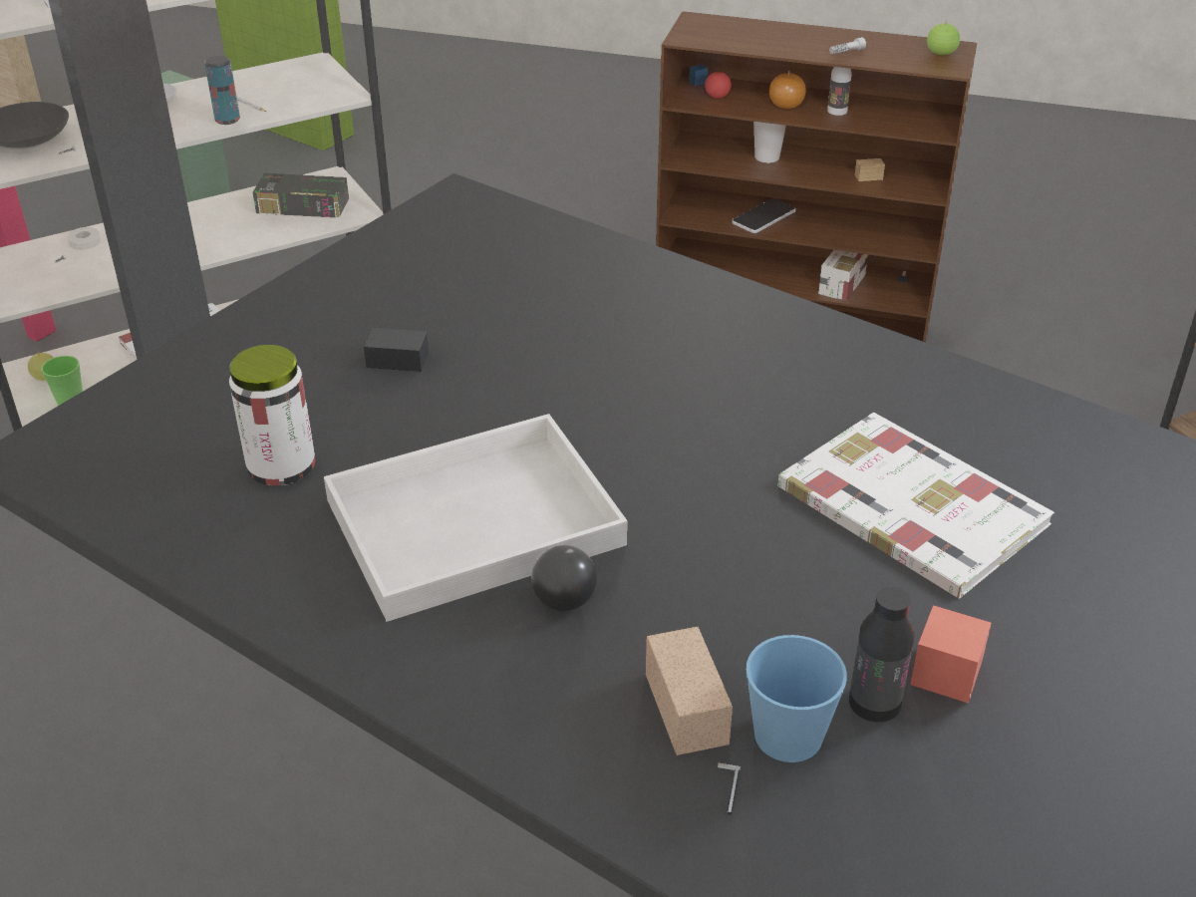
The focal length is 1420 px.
1. What's the depth to the book at pixel (916, 503) (m)?
Somewhere near 1.56 metres.
2. How far is the ball at pixel (564, 577) to the book at pixel (916, 503) (m)?
approx 0.42 metres
3. How far away from the viewer does the bottle at pixel (882, 658) sit (m)?
The camera is 1.28 metres from the bottle at pixel (882, 658).
4. Find the real distance, not the image one, between the tray at pixel (470, 513) and the bottle at pixel (882, 658). (Unit: m)
Looks like 0.50 metres.
5. Does the tray at pixel (470, 513) appear deeper in the image than point (24, 292)? True or false?
False.
6. the depth at point (963, 566) (m)?
Depth: 1.48 metres.
7. Guess how far the ball at pixel (564, 577) is from the lens. (Unit: m)
Looks like 1.41 metres.
8. am i right that point (675, 60) is further from camera than point (282, 431)
True or false?
True.
